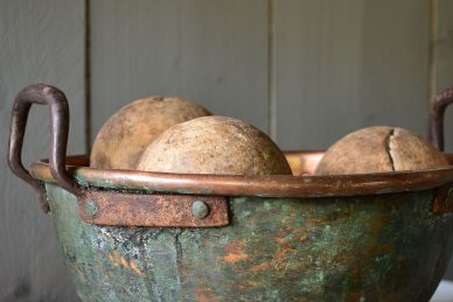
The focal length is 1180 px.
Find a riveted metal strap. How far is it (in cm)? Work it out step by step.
Pixel: (153, 209)
Edges: (78, 206), (228, 213)
Size in pixels = √((228 - 78)² + (213 - 206)²) = 150 px
Actual size ≈ 11.3 cm
Distance = focal length · actual size / size in pixels = 1180 · 11.3 / 150 = 88.9 cm
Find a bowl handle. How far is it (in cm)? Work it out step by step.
Pixel: (54, 138)
Edges: (35, 84), (48, 210)
Size in pixels = √((48 - 35)² + (210 - 84)²) = 127 px
Actual size ≈ 10.1 cm
Distance = focal length · actual size / size in pixels = 1180 · 10.1 / 127 = 93.8 cm
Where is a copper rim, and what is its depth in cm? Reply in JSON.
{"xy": [272, 183], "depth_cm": 86.3}
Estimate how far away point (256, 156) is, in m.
0.934
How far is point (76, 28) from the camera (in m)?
1.359
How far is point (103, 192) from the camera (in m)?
0.902
